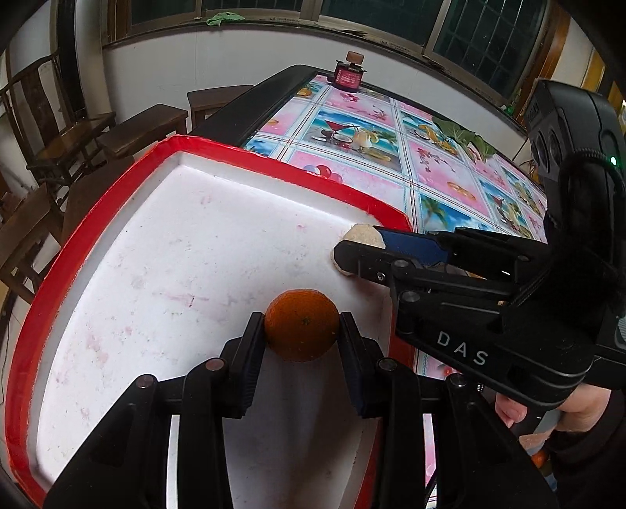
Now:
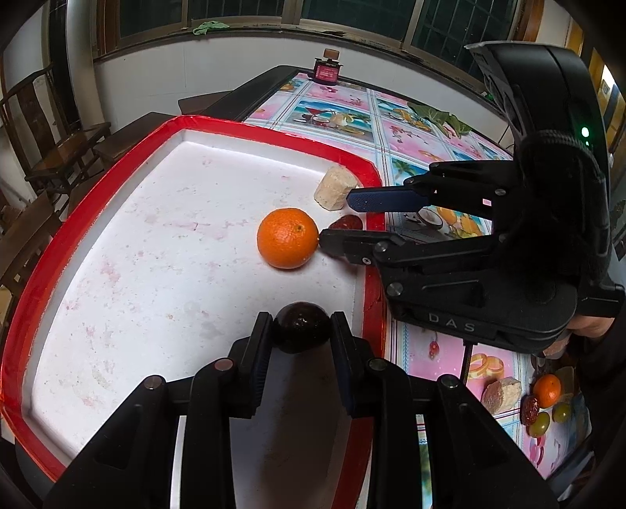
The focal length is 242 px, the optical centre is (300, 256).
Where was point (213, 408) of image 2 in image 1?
on the gripper
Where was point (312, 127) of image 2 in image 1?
[333, 148]
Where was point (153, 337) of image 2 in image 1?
hidden
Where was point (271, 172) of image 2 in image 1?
[284, 219]
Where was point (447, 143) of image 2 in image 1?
[472, 169]
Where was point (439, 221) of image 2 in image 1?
hidden
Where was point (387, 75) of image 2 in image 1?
[406, 80]
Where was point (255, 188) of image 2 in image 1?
[264, 245]
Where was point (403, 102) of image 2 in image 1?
[427, 117]
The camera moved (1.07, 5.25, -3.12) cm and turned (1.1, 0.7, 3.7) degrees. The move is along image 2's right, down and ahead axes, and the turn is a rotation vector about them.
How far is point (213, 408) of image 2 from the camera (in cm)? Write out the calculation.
Match in image 1: it moves with the camera, so can't triangulate
Depth ~ 5.5 cm
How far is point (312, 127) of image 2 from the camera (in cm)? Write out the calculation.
Match in image 1: (333, 148)
Lens distortion: too large to triangulate
Depth ~ 29.2 cm
